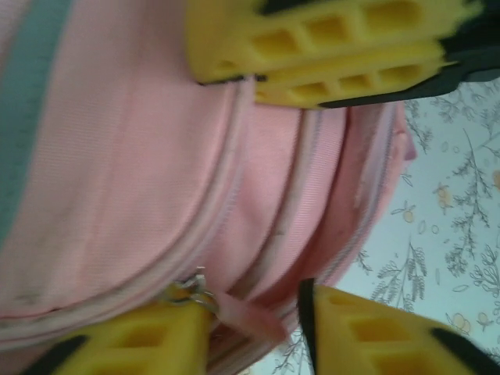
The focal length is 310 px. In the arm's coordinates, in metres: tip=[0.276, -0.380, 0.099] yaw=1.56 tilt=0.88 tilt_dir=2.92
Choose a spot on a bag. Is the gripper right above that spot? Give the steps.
Bag: at (116, 180)
Where the gripper would land: (258, 299)
Error right in the image ≈ -0.041 m
Error up in the image ≈ 0.026 m
Image right, in the arm's axes = (cos(yaw), sin(yaw)) = (cos(1.56), sin(1.56)) = (0.011, 1.000)
Image up, in the arm's axes = (-sin(yaw), cos(yaw)) = (-1.000, 0.011)
Move = error right * image right + error up * image up = -0.041 * (0.011, 1.000) + 0.026 * (-1.000, 0.011) = (-0.026, -0.041) m
New position = tip + move = (0.276, -0.380) + (-0.026, -0.041) = (0.250, -0.421) m
Distance to move = sqrt((-0.026)^2 + (-0.041)^2) = 0.049 m
Lined up (within 0.02 m)? 0.049 >= 0.02, so no
